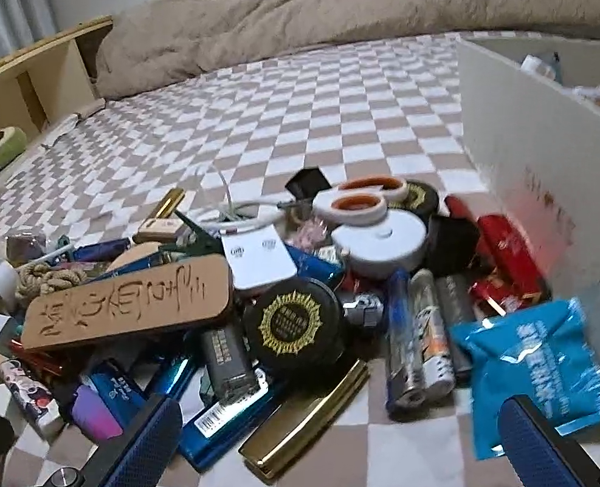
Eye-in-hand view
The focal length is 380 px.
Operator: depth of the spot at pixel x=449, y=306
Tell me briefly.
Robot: Around 17.9 cm.
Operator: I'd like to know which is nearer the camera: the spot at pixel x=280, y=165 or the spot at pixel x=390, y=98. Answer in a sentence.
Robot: I'd say the spot at pixel x=280, y=165.
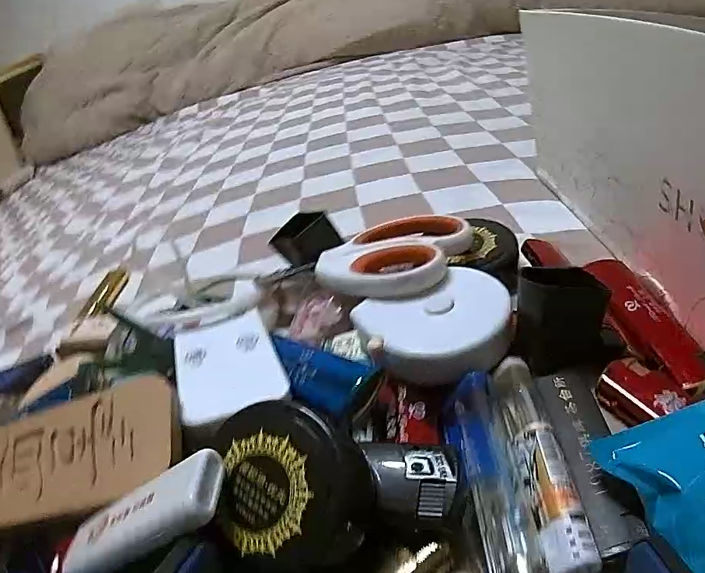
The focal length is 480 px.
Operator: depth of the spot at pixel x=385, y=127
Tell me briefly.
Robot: Around 44.8 cm.
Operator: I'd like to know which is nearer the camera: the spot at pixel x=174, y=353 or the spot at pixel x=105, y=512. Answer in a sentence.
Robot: I'd say the spot at pixel x=105, y=512.
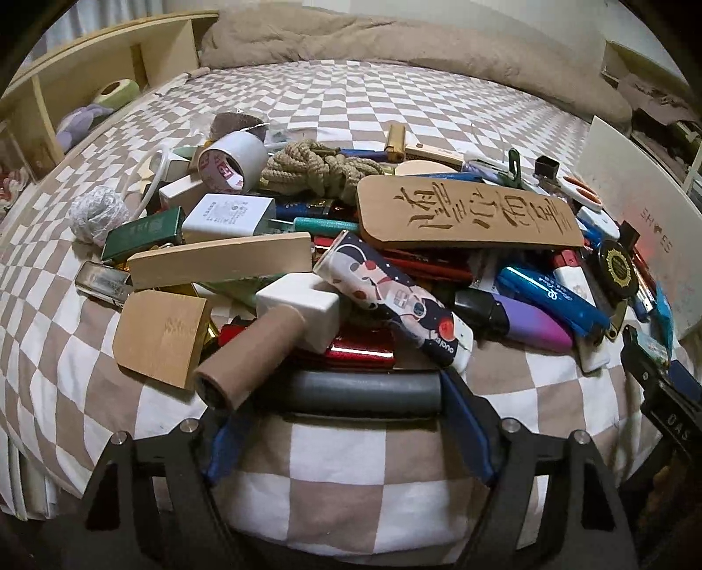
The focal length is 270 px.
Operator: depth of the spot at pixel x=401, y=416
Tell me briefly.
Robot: Around 9.8 cm.
